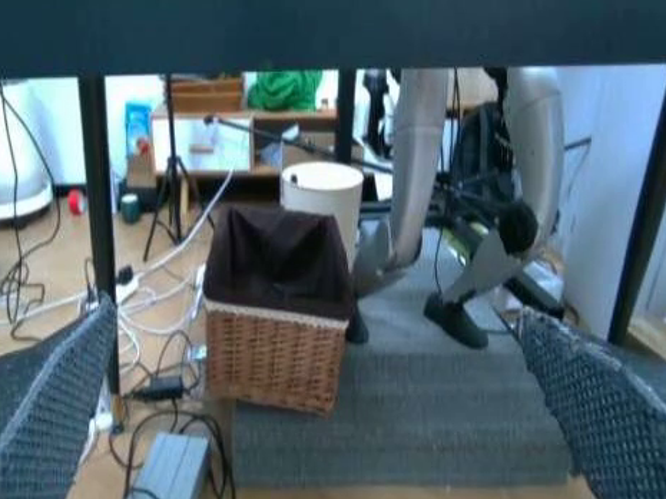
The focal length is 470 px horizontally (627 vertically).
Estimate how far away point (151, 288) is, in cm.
177.3
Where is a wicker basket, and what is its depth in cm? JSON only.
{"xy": [268, 357], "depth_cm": 100.0}
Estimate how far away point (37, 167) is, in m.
2.288
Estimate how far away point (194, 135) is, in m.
2.233
